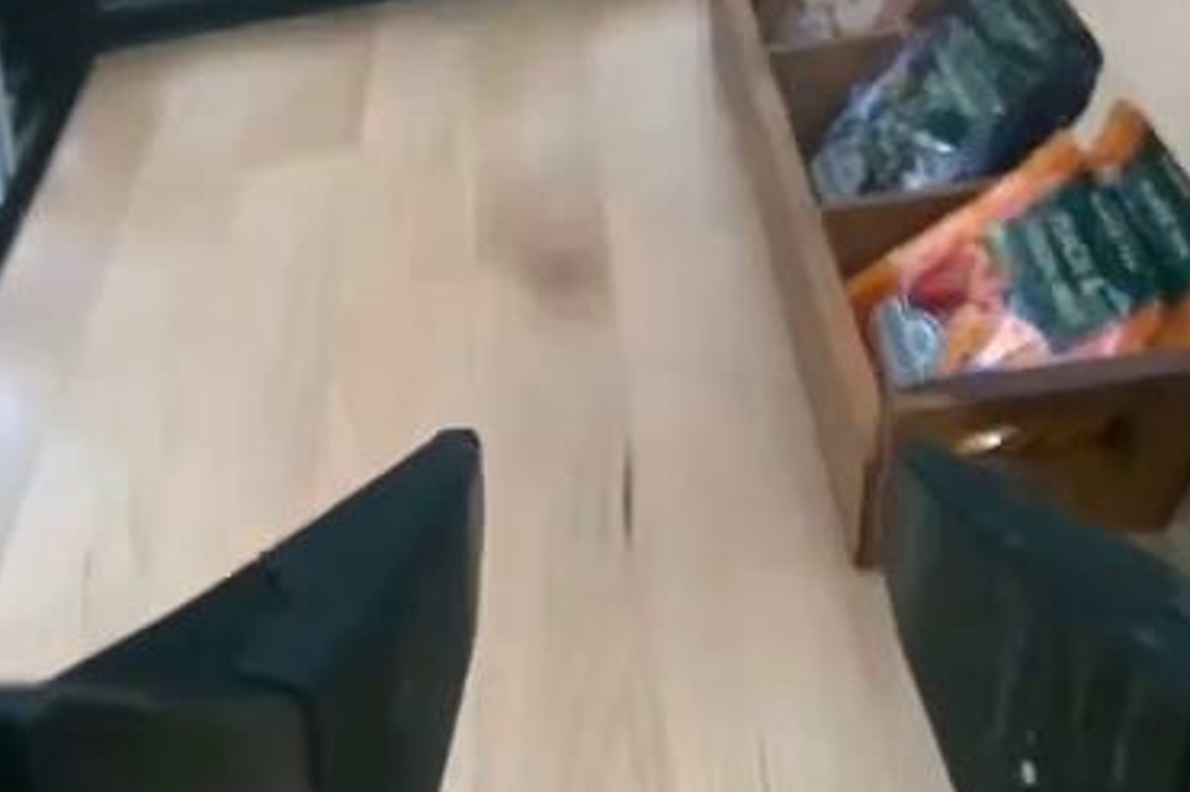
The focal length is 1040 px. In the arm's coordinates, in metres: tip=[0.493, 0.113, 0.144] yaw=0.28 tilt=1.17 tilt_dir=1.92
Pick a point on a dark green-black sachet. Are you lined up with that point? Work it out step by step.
Dark green-black sachet: pixel (954, 78)
Where the gripper would land if lowered straight down: below the picture
Gap right in the picture ≈ 0.080 m
Gap up in the picture ≈ 0.200 m
Picture right, in the arm's axes = (cos(yaw), sin(yaw)) = (cos(0.28), sin(0.28)) = (0.961, 0.276)
Picture up, in the arm's axes = (-sin(yaw), cos(yaw)) = (-0.276, 0.961)
Move = gap right * picture right + gap up * picture up = 0.080 * (0.961, 0.276) + 0.200 * (-0.276, 0.961) = (0.022, 0.214) m
Goal = tip + move = (0.493, 0.113) + (0.022, 0.214) = (0.515, 0.327) m
Distance to move = sqrt(0.022^2 + 0.214^2) = 0.215 m
Lined up (within 0.02 m)? 0.215 >= 0.02, so no
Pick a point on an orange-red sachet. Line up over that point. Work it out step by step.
Orange-red sachet: pixel (1047, 267)
Where the gripper would land if lowered straight down: below the picture
Gap right in the picture ≈ 0.083 m
Gap up in the picture ≈ 0.124 m
Picture right, in the arm's axes = (cos(yaw), sin(yaw)) = (cos(0.28), sin(0.28)) = (0.961, 0.276)
Picture up, in the arm's axes = (-sin(yaw), cos(yaw)) = (-0.276, 0.961)
Move = gap right * picture right + gap up * picture up = 0.083 * (0.961, 0.276) + 0.124 * (-0.276, 0.961) = (0.046, 0.142) m
Goal = tip + move = (0.493, 0.113) + (0.046, 0.142) = (0.539, 0.255) m
Distance to move = sqrt(0.046^2 + 0.142^2) = 0.149 m
Lined up before moving (within 0.02 m)? 0.149 >= 0.02, so no
